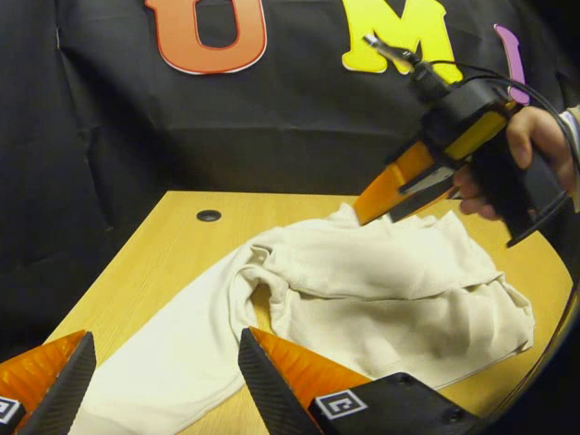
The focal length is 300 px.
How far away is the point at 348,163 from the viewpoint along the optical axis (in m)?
0.694

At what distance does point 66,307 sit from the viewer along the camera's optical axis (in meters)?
0.683

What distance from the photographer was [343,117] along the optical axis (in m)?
0.643

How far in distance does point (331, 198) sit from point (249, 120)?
28.2 cm

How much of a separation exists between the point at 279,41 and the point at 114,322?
0.689 metres

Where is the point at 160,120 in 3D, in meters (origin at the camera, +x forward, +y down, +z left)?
(0.619, -0.268, 0.293)

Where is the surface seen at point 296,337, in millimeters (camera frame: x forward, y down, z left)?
(323, 156, -17)

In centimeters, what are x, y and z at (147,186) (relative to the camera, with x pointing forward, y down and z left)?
(73.5, -10.0, 38.6)

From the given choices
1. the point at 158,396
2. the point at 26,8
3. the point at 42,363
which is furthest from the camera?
the point at 26,8

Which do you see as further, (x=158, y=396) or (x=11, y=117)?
(x=11, y=117)

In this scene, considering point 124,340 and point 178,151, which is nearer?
point 124,340

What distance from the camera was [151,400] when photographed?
0.208m

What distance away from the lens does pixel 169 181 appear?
2.335 ft

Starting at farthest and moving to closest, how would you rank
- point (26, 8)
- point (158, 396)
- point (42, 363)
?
1. point (26, 8)
2. point (158, 396)
3. point (42, 363)

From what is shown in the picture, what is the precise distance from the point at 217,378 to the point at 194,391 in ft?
0.092

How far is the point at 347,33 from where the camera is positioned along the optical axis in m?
0.549

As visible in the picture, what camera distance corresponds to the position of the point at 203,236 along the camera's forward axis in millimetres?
524

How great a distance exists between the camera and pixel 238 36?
0.552 m

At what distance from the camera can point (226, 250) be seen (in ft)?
1.604

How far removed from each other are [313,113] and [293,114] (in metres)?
0.047

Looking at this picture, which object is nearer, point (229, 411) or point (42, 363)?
point (42, 363)

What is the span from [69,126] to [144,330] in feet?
2.073

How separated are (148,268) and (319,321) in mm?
274
